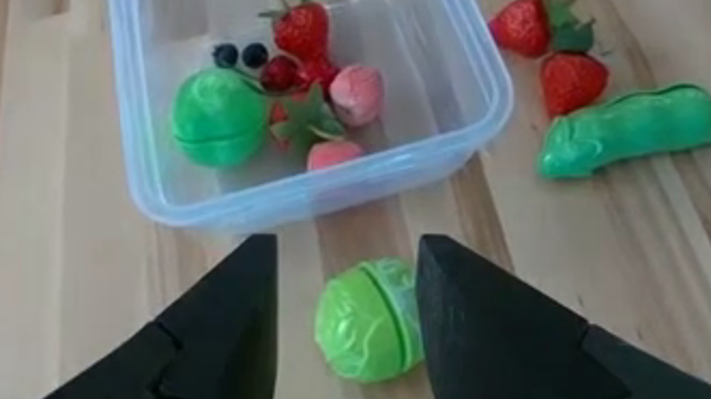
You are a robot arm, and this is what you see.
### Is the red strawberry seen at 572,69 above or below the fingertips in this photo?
The red strawberry seen at 572,69 appears above the fingertips in the photo.

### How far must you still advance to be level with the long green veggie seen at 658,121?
Counting only the direction the gripper points, the long green veggie seen at 658,121 is ahead of the jaw tips by 21.3 cm.

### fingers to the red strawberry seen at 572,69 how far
The gap between the jaw tips and the red strawberry seen at 572,69 is about 26.9 cm.

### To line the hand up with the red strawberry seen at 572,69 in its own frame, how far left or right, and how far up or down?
To center the red strawberry seen at 572,69 on the tool axis, the gripper moves 12.4 cm right and 2.3 cm down.

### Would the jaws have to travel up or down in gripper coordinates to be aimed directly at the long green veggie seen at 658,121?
In the gripper's own frame, the vertical direction toward the long green veggie seen at 658,121 is down.

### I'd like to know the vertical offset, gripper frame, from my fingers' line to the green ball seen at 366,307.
Viewed through the wrist-mounted camera, the green ball seen at 366,307 is displaced vertically from the gripper's boresight by 10.6 cm down.

